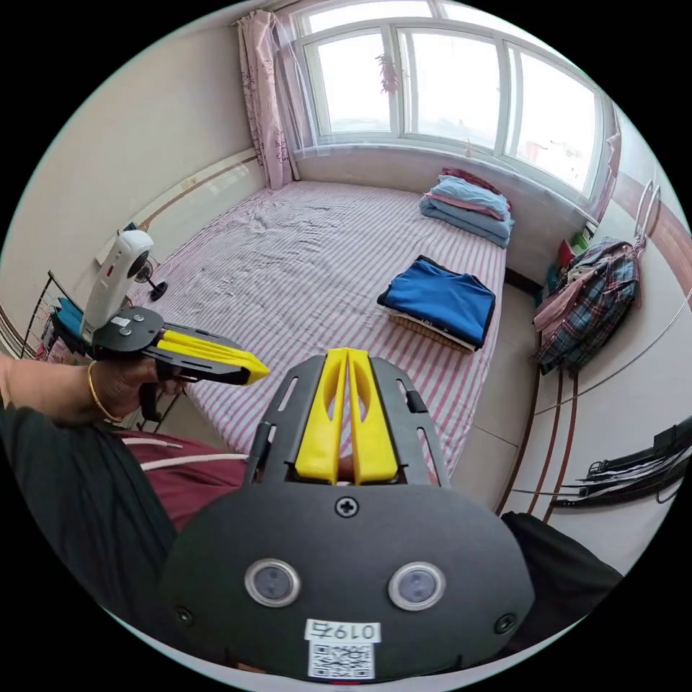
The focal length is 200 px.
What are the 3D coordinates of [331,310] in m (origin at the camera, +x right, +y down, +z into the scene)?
(-0.073, -0.190, 0.889)

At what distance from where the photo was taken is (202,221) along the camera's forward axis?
158.7 centimetres

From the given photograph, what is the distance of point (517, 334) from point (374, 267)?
1.55 metres

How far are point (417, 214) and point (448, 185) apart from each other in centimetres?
31.9

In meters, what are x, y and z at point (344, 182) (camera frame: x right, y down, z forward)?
(-0.045, -1.845, 1.750)

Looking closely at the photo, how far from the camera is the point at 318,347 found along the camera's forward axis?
0.80 meters

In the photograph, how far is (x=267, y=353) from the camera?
817mm

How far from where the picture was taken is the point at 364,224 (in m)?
1.22

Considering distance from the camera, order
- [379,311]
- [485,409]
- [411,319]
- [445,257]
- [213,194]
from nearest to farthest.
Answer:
[411,319] → [379,311] → [445,257] → [485,409] → [213,194]

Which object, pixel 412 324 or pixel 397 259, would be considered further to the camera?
pixel 397 259

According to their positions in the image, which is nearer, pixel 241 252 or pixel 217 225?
pixel 241 252

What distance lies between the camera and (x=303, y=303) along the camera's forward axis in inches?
36.71

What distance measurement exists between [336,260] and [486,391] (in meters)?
1.39

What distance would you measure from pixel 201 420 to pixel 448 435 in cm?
173.6

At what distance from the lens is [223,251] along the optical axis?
1.34 meters

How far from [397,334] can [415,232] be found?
2.612 ft

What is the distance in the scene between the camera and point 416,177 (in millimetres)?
1372

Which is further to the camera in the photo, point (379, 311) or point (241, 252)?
point (241, 252)

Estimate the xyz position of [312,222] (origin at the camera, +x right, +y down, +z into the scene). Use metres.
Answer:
(-0.269, -0.979, 1.330)

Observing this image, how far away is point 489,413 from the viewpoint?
124.0 cm

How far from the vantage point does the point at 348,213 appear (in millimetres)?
1330

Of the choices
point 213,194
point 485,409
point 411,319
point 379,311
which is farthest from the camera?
point 213,194

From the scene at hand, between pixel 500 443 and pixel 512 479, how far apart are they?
0.28m
